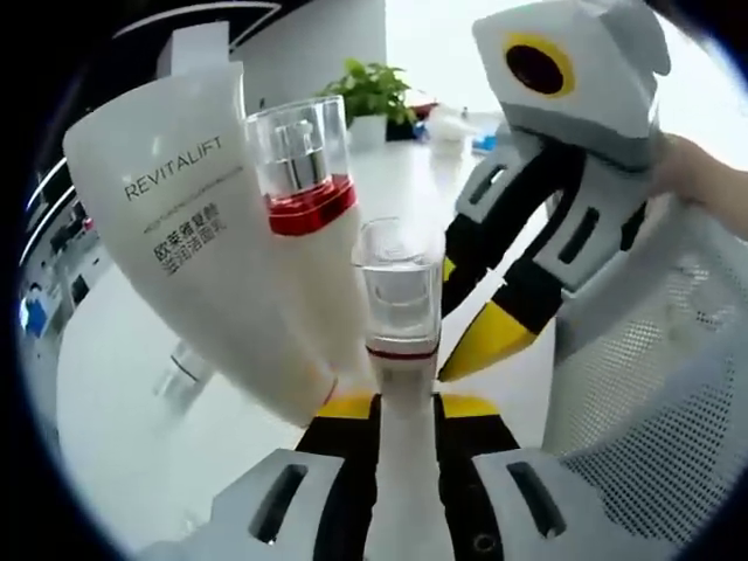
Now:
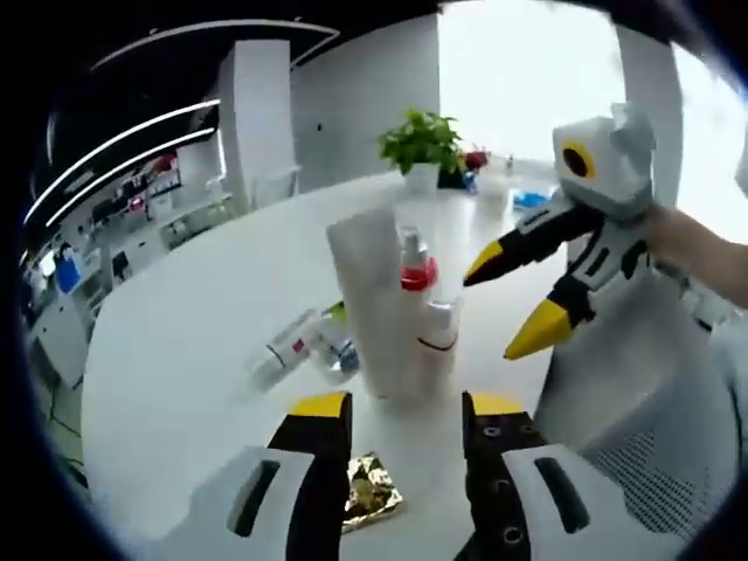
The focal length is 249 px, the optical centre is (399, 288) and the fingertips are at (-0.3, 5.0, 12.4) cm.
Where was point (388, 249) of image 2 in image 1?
[223, 144]
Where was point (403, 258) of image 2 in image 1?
[270, 173]
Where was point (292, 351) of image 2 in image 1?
[199, 359]
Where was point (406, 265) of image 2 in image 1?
[282, 192]
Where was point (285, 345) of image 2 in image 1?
[189, 354]
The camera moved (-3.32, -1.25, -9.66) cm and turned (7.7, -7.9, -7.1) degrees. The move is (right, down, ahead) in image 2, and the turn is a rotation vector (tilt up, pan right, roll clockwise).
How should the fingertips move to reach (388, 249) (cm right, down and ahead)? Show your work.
Match in image 1: (223, 144)
Lens distortion: too large to triangulate
Estimated depth ≈ 15.2 cm
Right of the camera = (x - centre x) * depth / focal length = (388 - 399) * 15.2 / 249 = -0.7 cm
Down from the camera = (y - centre y) * depth / focal length = (249 - 288) * 15.2 / 249 = -2.4 cm
From the fingertips = (right, down, depth) - fingertips = (-0.7, -2.4, 15.2) - (-0.3, 5.0, 12.4) = (-0.4, -7.4, 2.8) cm
Is that point where the fingertips would close? no
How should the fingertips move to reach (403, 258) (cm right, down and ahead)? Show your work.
Match in image 1: (270, 173)
Lens distortion: too large to triangulate
Estimated depth ≈ 18.0 cm
Right of the camera = (x - centre x) * depth / focal length = (403 - 399) * 18.0 / 249 = 0.3 cm
Down from the camera = (y - centre y) * depth / focal length = (258 - 288) * 18.0 / 249 = -2.2 cm
From the fingertips = (right, down, depth) - fingertips = (0.3, -2.2, 18.0) - (-0.3, 5.0, 12.4) = (0.6, -7.2, 5.6) cm
Is that point where the fingertips would close? no
